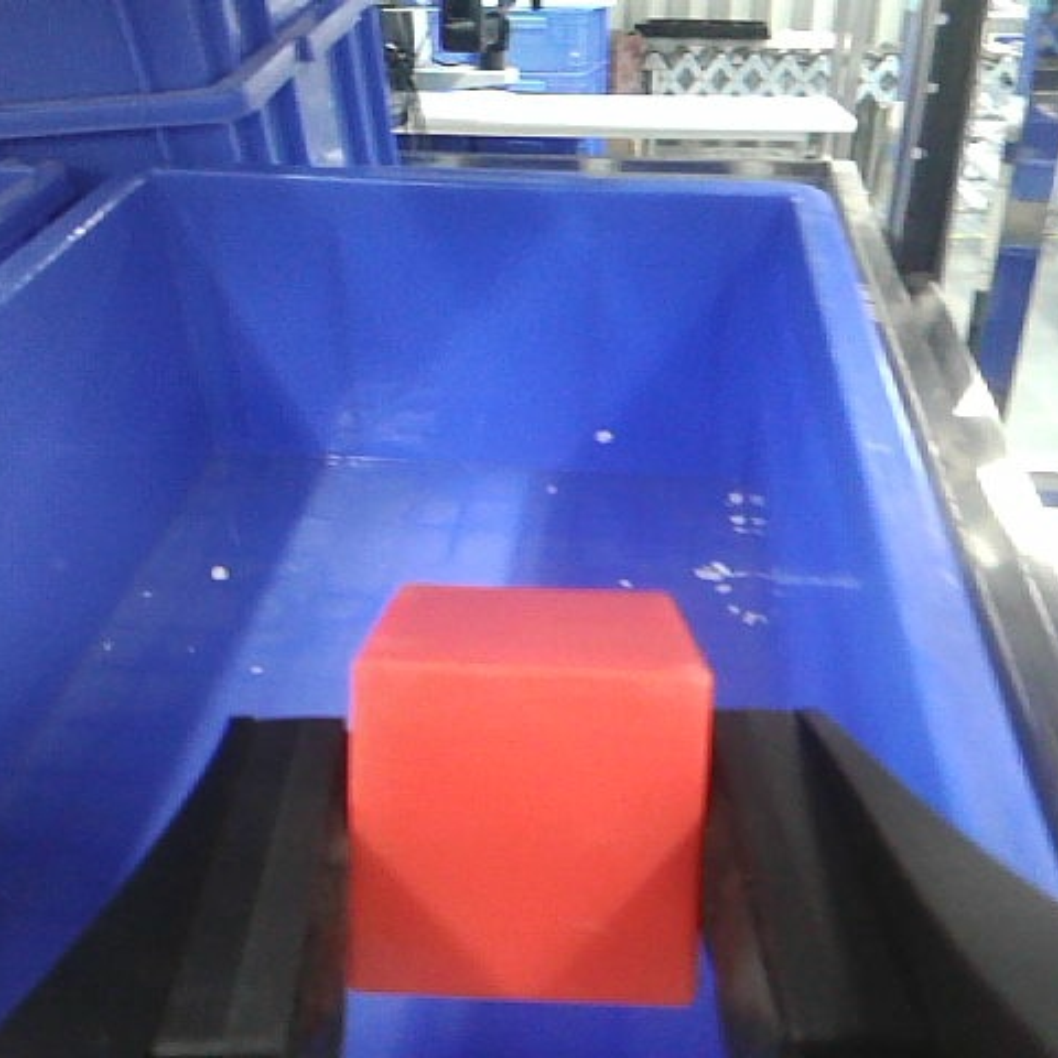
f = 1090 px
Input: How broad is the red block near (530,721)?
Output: 0.034m
